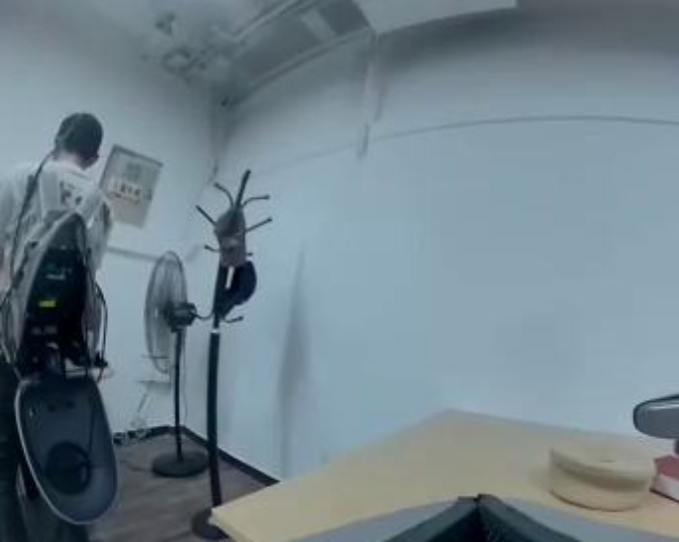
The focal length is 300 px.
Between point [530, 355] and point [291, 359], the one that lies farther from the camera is point [291, 359].
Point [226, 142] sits 307.9 centimeters from the camera.
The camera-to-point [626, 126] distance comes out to 94.4 centimeters.
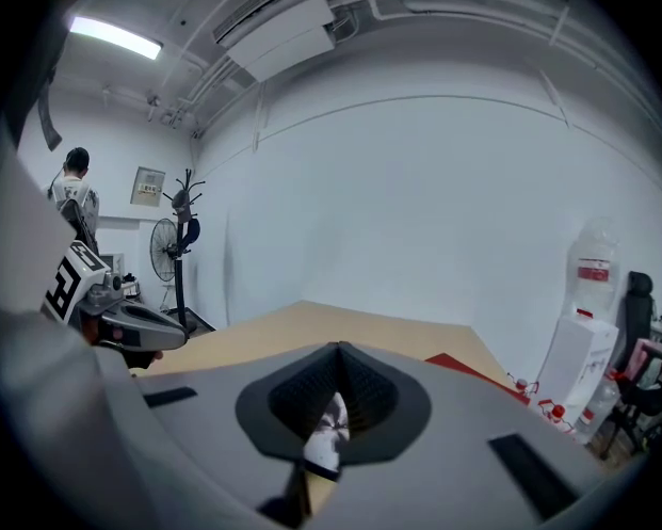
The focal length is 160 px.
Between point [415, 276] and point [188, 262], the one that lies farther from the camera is point [188, 262].
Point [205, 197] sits 172.5 centimeters from the camera.
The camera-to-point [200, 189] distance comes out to 180.6 centimeters.
